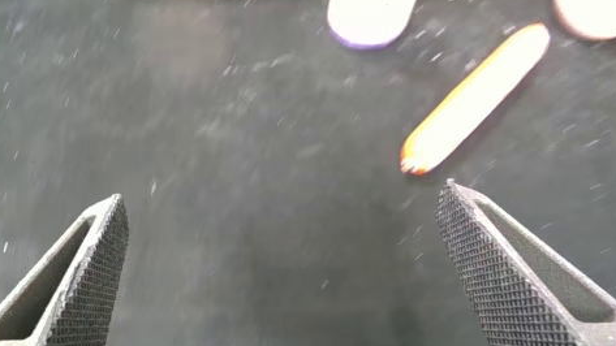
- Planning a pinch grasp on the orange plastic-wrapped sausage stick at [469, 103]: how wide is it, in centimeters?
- 3.0 centimeters.
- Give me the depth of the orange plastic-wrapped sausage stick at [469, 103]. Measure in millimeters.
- 292 millimeters.
